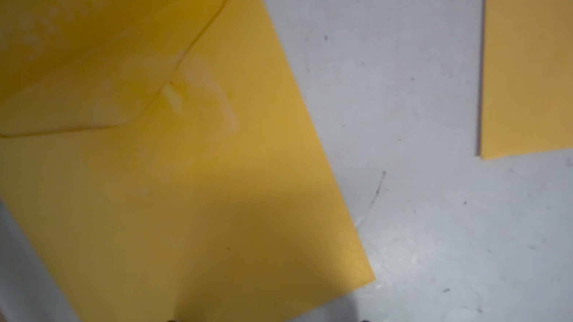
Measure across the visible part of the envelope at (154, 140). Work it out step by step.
Actual span: about 11.0 cm
Edge pixels: (3, 202), (295, 83)
Span in the image = sqrt((295 - 3)^2 + (202 - 83)^2) = 315 px
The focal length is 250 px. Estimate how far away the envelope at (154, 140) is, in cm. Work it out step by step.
Distance = focal length * actual span / span in the image = 250 * 11.0 / 315 = 8.7 cm
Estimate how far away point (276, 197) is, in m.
0.088
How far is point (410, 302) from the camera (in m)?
0.097
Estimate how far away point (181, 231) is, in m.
0.090
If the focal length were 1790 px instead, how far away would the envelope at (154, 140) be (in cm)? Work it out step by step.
Distance = focal length * actual span / span in the image = 1790 * 11.0 / 315 = 62.5 cm
